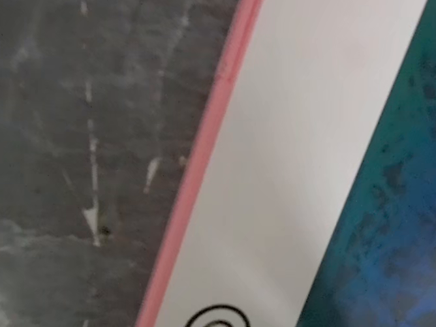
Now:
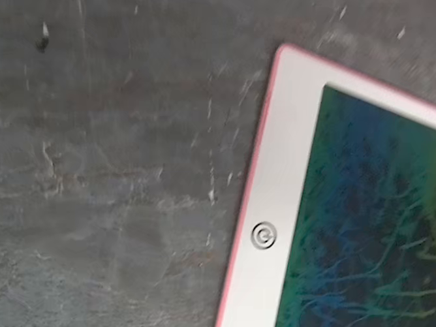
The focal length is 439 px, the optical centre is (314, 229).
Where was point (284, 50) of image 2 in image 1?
out of view
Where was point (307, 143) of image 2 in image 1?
[374, 89]
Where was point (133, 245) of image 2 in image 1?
out of view
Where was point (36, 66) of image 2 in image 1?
out of view
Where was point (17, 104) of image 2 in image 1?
out of view
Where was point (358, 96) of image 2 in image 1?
out of view
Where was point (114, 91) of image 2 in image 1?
out of view
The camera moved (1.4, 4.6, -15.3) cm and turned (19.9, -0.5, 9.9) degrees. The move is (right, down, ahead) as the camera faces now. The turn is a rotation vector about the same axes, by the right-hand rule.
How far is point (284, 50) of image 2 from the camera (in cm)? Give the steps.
In image 1: out of view, so can't triangulate
Estimated depth ≈ 23.3 cm
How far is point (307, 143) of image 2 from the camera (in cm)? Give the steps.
In image 1: (374, 89)
Lens distortion: small, but non-square pixels can throw off triangulation
Estimated depth ≈ 23.6 cm
